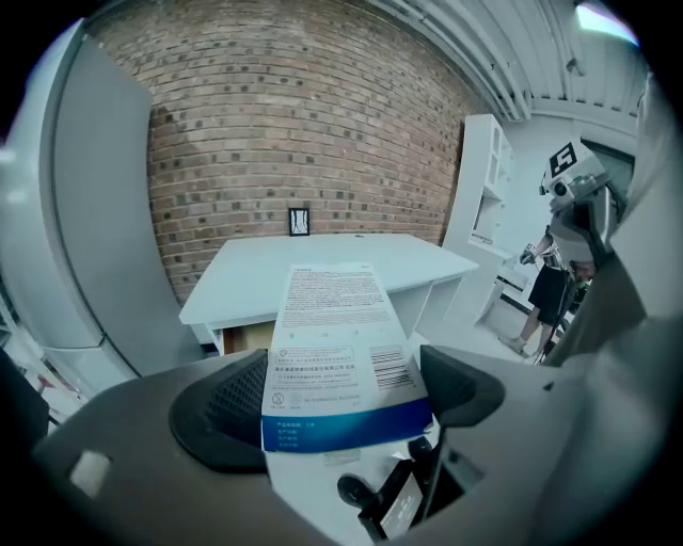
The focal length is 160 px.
(1) distance point column 476, row 220 and the white-and-blue box located at column 333, row 331
Use centimeters. A rough figure will do. Answer in JSON.
Solution: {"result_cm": 228}
